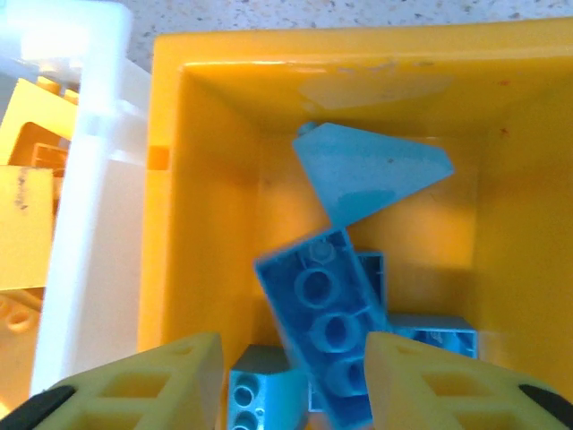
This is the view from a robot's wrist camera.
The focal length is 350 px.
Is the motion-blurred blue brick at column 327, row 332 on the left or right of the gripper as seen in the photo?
right

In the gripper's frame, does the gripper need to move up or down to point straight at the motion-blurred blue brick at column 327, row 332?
down

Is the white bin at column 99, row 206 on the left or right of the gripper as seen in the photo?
left

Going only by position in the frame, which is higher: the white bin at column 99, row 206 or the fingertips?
the white bin at column 99, row 206

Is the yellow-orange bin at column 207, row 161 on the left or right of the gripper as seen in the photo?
left

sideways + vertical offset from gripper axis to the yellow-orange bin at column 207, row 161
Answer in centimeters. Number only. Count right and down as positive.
-2.7, -3.9

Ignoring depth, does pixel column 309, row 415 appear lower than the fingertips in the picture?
yes

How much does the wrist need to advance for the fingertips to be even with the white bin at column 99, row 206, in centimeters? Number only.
2.7

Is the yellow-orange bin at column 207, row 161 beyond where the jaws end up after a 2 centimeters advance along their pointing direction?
yes

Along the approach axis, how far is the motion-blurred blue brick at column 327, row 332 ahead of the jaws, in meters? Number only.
0.031

